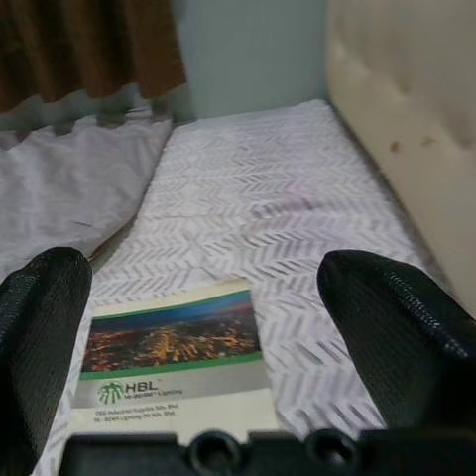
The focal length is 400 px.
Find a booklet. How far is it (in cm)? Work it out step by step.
Location: (175, 362)
Opposite edges: (74, 394), (262, 356)
Size in pixels = sqrt((262 - 74)^2 + (394 - 356)^2) = 192 px
True size: about 20.3 cm
Distance = focal length * true size / size in pixels = 400 * 20.3 / 192 = 42.3 cm
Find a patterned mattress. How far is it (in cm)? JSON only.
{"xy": [258, 192], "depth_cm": 69.2}
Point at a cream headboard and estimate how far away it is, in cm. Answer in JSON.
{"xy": [415, 63], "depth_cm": 45.8}
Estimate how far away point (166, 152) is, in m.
0.914
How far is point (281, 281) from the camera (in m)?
0.502
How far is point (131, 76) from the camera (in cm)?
98.7
